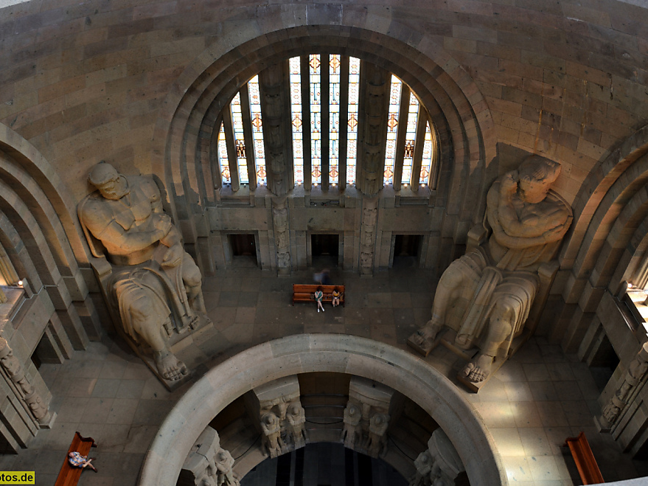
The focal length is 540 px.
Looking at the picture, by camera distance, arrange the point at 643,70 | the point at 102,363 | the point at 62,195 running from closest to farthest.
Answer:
the point at 643,70
the point at 62,195
the point at 102,363

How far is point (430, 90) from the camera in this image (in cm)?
1021

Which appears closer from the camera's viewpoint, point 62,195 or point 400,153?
point 62,195

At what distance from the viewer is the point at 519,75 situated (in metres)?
9.11

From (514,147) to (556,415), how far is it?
5.02 meters

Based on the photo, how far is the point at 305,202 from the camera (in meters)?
12.1

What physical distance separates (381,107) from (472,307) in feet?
14.3

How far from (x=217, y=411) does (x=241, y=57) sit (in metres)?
6.44

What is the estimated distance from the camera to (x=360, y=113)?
1125 cm

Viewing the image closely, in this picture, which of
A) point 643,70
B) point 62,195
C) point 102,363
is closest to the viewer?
point 643,70

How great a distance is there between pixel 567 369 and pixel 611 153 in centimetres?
453

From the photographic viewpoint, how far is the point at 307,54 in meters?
10.4

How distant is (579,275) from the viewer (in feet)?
32.8

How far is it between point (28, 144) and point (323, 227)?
618 centimetres

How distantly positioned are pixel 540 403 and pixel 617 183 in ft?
14.1

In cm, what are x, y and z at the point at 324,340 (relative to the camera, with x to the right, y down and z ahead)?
(0, 183, 1015)

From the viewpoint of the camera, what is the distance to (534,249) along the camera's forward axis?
10.0 meters

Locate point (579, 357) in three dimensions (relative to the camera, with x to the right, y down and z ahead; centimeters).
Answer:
(518, 232, 1088)

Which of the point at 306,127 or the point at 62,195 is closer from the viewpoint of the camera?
the point at 62,195

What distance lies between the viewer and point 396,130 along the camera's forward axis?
457 inches

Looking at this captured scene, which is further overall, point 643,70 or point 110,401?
point 110,401

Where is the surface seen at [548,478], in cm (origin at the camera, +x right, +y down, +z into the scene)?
(378, 395, 901)

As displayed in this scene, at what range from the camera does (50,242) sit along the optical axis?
32.0ft
